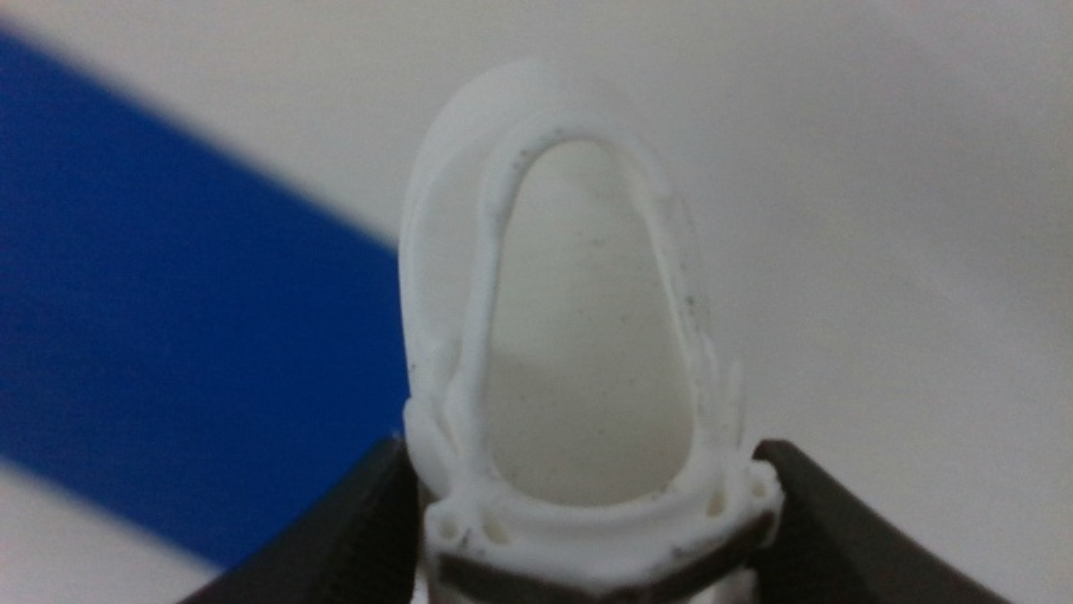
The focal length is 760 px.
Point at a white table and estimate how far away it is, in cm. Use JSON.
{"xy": [907, 200], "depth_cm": 23.0}
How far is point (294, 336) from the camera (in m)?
0.205
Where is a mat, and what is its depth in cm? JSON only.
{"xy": [168, 336], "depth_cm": 19.9}
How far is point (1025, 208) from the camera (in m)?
0.235
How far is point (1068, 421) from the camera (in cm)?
24.2
